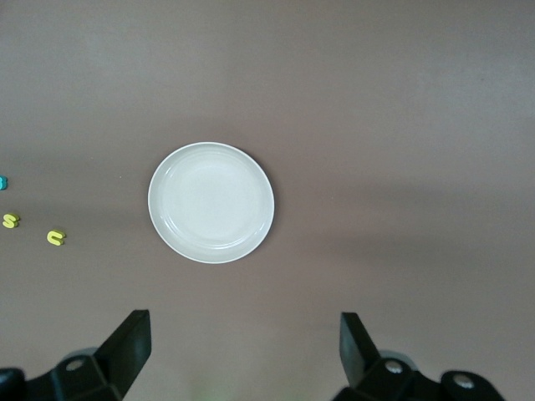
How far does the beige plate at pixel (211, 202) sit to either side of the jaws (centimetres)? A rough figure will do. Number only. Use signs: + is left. 8
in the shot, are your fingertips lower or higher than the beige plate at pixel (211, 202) lower
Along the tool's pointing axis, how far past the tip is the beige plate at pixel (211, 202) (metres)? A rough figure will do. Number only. 0.37
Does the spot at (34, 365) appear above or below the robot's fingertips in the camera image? below
